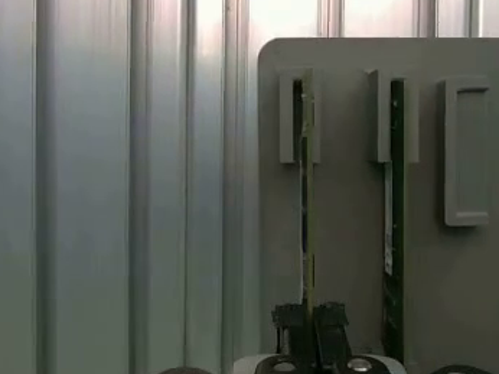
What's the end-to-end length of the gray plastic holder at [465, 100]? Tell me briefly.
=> It measures roughly 59 mm.
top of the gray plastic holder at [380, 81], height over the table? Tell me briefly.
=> It reaches 32 mm.
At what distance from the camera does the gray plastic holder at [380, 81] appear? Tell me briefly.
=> Looks like 211 mm.
